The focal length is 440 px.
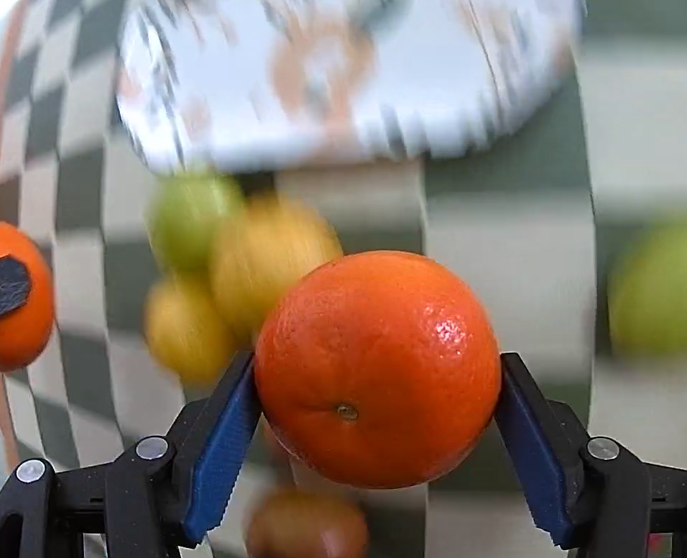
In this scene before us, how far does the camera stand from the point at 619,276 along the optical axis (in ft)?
0.52

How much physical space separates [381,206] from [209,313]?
0.315ft

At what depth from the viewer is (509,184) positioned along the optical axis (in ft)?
0.60

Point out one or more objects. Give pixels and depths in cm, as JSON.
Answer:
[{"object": "brownish fruit", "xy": [306, 538], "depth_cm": 18.3}, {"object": "floral plate", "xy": [351, 37], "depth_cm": 20.1}, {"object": "green fruit", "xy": [192, 217], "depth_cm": 19.8}]

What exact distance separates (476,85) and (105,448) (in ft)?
1.19

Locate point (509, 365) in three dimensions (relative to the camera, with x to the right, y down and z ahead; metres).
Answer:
(0.041, 0.022, 0.104)

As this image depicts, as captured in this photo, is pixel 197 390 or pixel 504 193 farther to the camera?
pixel 197 390

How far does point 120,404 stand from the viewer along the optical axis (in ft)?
0.96

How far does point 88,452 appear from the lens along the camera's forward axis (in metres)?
0.32

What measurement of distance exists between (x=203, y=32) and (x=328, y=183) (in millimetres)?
135

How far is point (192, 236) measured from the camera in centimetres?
19.8

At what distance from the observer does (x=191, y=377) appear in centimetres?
20.3

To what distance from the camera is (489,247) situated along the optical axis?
0.619 ft

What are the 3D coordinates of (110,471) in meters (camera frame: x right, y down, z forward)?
(-0.043, 0.035, 0.067)

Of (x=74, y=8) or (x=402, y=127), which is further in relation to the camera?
(x=74, y=8)

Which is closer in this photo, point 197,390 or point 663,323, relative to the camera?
point 663,323

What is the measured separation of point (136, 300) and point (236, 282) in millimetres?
136

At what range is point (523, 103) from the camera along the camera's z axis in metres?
0.17
